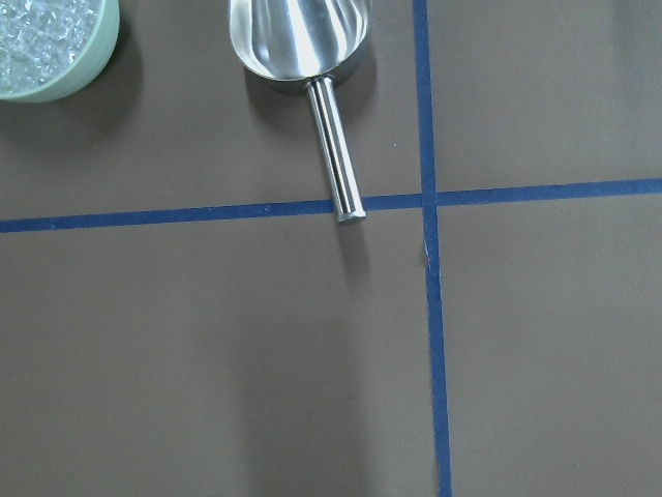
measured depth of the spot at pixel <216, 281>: 35.5 centimetres.
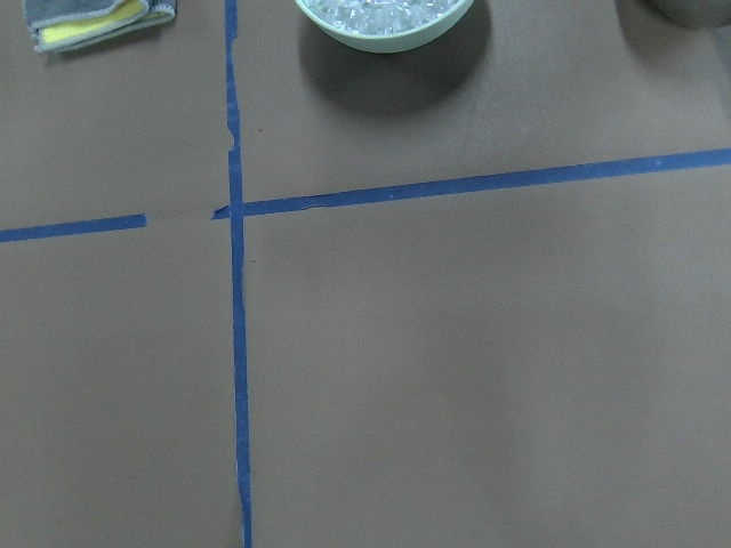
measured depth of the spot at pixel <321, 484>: 35.2 centimetres.
